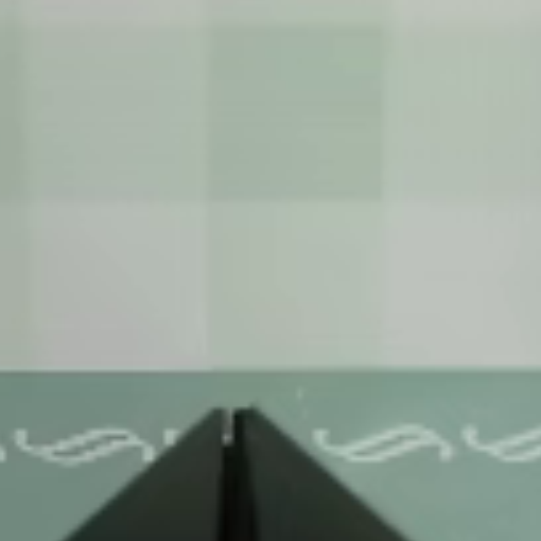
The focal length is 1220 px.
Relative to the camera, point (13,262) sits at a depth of 29.0 centimetres.
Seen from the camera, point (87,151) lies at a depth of 28.4 centimetres.
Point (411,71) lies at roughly 28.3 centimetres from the camera.
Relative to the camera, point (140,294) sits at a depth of 29.3 centimetres.
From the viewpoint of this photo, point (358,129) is 28.6 centimetres away.
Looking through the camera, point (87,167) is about 28.5 centimetres away.
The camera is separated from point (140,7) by 27.5 centimetres.
